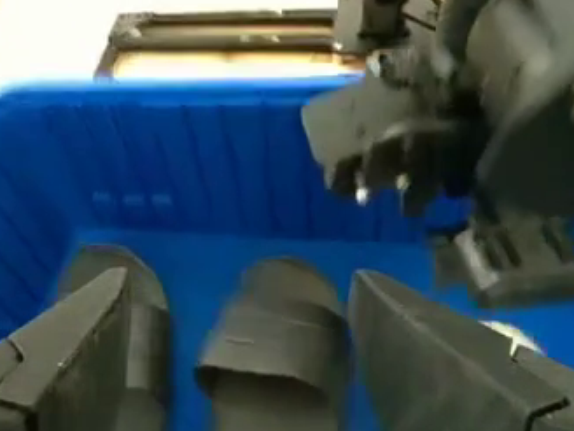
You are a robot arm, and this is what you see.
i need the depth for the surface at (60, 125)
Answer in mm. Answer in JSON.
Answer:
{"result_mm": 479}
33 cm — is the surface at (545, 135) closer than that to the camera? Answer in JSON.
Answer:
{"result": true}
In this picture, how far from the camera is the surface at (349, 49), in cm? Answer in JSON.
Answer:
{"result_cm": 73.2}
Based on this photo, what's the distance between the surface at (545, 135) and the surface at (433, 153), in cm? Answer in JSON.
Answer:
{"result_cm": 6.0}
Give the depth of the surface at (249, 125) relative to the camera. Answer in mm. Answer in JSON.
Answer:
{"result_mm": 472}
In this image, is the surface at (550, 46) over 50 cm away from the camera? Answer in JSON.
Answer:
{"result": false}
